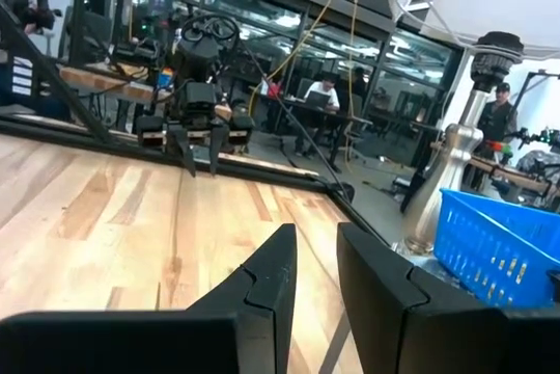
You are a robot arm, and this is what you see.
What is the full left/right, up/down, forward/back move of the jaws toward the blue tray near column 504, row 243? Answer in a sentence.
I can touch the blue tray near column 504, row 243 with my fingertips by moving 12.9 centimetres to the right, 5.7 centimetres down and 9.7 centimetres forward.
